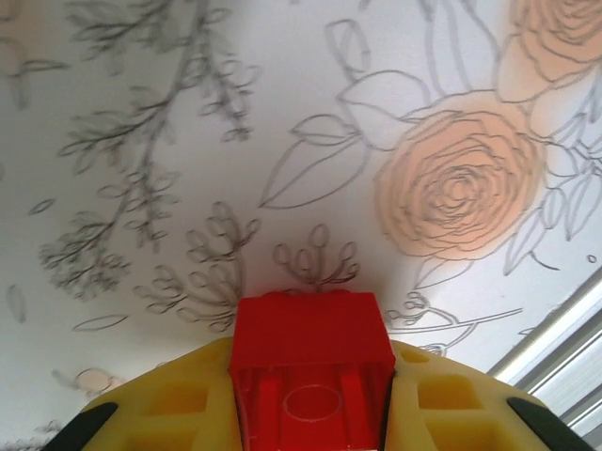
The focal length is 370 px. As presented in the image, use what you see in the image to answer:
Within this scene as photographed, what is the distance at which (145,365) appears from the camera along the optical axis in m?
0.10

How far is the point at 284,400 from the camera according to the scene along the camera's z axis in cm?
7.4

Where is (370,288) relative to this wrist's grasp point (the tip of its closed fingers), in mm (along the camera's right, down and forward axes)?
(15, -18, 1)

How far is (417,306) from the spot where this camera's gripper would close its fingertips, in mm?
32

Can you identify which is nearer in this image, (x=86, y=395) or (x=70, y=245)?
(x=70, y=245)

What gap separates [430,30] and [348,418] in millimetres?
75

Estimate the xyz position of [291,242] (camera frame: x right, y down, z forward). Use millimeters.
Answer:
(-3, 4, 85)

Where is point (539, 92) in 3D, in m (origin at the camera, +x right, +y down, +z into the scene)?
(0.048, -0.027, 0.074)

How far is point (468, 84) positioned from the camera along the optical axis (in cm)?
7.2

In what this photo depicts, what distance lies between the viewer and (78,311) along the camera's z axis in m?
0.09

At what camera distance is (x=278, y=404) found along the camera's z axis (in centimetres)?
7.2

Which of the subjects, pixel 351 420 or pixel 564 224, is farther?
pixel 564 224

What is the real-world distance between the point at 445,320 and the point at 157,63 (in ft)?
0.31

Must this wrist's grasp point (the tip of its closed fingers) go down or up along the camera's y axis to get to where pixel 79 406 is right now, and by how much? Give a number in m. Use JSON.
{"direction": "down", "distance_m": 0.018}

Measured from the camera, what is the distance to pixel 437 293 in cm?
9.7

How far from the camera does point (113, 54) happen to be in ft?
0.21

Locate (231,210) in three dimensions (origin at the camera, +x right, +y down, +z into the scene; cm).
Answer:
(-1.6, -0.3, 8.0)

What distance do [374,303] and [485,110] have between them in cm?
4.8

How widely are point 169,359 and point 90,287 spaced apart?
29mm

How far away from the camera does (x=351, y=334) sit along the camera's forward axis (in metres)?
0.08

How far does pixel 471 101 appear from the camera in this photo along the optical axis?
74 millimetres

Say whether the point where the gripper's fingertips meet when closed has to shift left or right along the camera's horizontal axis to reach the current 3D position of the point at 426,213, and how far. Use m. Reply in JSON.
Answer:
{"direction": "right", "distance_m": 0.027}

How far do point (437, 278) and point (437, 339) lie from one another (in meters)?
0.02
